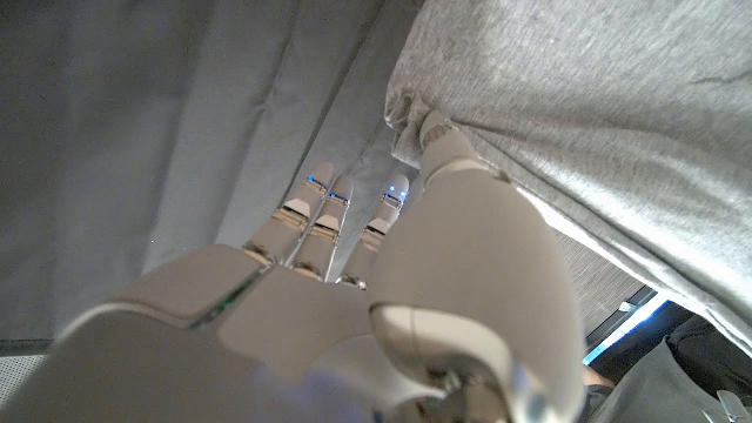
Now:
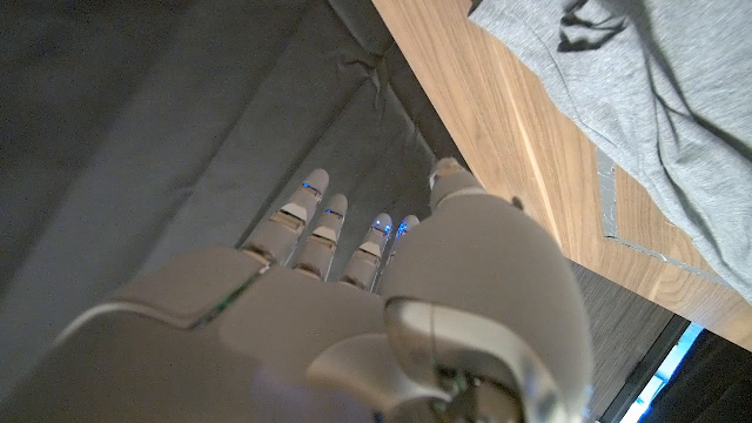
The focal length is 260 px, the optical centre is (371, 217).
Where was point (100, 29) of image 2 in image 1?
out of view
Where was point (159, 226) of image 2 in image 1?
[245, 140]
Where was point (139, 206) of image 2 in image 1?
[228, 124]
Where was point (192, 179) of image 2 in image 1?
[262, 97]
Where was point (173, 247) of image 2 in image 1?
[257, 157]
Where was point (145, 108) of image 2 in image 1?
[218, 34]
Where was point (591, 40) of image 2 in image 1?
out of view
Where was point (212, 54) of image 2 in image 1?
out of view
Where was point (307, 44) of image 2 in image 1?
out of view
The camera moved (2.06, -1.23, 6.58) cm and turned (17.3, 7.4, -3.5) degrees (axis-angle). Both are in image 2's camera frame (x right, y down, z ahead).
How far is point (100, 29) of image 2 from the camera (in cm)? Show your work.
In image 1: out of view, so can't triangulate
Depth by eye ≈ 24.8 cm
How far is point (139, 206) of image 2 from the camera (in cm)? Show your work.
In image 1: (228, 124)
Lens distortion: small
With the camera's turn undone = (228, 124) rotated by (-17.3, -7.4, 3.5) degrees = (196, 193)
Disparity in x = 196 − 139 = 57 px
Pixels from centre = 196 − 371 = -175 px
Depth = (focal length × move right − pixels from centre × move ahead) ÷ disparity = (260 × 2.06 − (-175) × 6.58) ÷ 57 = (535.6 − (-1151.5)) ÷ 57 = 1687.1 ÷ 57 = 29.6 cm
